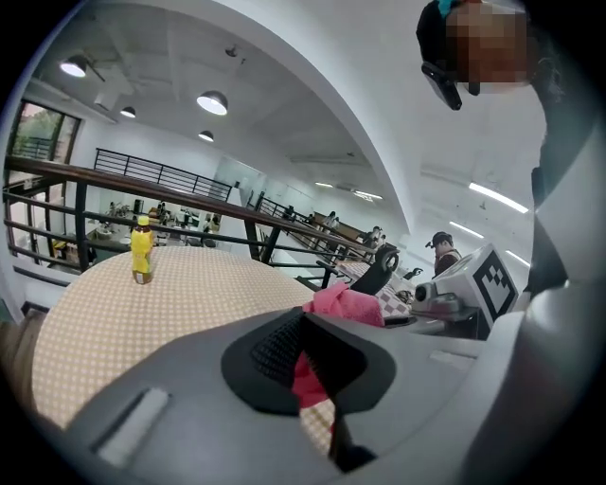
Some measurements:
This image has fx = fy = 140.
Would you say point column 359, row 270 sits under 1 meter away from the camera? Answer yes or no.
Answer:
no
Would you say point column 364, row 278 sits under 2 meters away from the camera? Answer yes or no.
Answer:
yes
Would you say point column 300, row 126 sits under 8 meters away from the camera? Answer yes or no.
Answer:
yes
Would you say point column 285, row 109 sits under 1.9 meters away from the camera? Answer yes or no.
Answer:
no
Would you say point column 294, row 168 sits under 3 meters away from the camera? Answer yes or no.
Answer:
no
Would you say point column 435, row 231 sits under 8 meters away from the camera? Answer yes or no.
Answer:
yes
